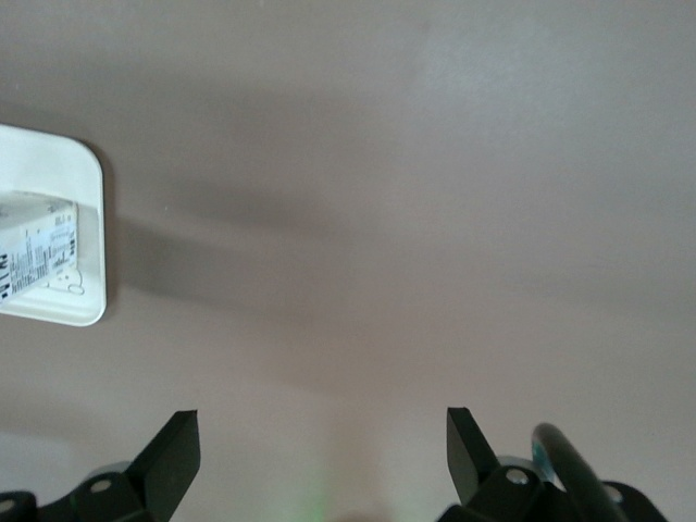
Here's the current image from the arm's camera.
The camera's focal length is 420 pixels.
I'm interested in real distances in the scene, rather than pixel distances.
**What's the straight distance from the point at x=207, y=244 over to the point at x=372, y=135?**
~21.3 centimeters.

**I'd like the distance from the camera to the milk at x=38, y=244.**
~39.8 centimeters.

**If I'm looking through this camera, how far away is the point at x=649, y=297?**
~47.3 centimeters.

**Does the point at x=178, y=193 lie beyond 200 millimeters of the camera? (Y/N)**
Y.

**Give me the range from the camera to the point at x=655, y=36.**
~37.2 centimeters.

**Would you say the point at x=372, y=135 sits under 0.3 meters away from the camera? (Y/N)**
N.

